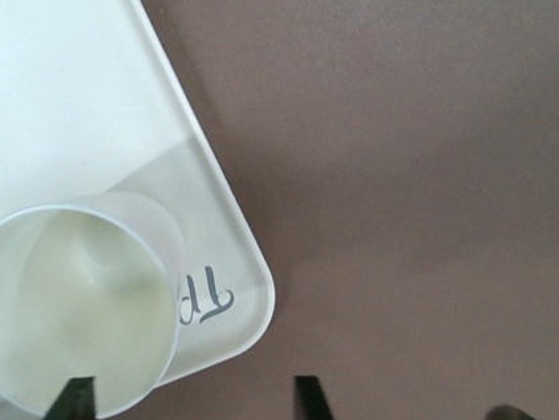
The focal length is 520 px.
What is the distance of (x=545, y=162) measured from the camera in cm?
24.6

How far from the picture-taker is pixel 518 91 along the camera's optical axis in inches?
9.40

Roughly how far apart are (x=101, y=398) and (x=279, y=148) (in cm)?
13.1

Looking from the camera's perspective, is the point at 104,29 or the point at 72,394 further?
the point at 104,29

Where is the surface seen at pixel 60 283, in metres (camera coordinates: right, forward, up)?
(-0.100, 0.225, -0.034)

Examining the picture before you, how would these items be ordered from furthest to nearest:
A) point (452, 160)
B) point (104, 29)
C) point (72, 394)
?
1. point (452, 160)
2. point (104, 29)
3. point (72, 394)

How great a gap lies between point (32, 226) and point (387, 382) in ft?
0.611

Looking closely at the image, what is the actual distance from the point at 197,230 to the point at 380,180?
0.292 ft

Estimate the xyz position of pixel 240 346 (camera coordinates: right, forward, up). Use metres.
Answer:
(-0.019, 0.248, -0.066)

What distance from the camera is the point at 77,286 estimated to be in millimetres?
234

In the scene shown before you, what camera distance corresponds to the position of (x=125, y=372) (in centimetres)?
18.8

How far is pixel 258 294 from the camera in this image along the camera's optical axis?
0.817ft

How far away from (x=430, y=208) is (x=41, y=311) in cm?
18.0

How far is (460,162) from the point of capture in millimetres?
244

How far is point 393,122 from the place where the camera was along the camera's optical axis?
0.239 m

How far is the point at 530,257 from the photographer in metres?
0.255

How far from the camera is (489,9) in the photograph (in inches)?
9.10

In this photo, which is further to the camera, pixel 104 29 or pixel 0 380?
pixel 104 29

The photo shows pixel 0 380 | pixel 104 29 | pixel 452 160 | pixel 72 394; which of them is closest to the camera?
pixel 72 394

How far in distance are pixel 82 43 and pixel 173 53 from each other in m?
0.041

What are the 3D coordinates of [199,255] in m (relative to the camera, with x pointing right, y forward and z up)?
(-0.039, 0.245, -0.022)

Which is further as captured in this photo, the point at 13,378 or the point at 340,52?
the point at 340,52

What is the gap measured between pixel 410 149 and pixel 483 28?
60 millimetres
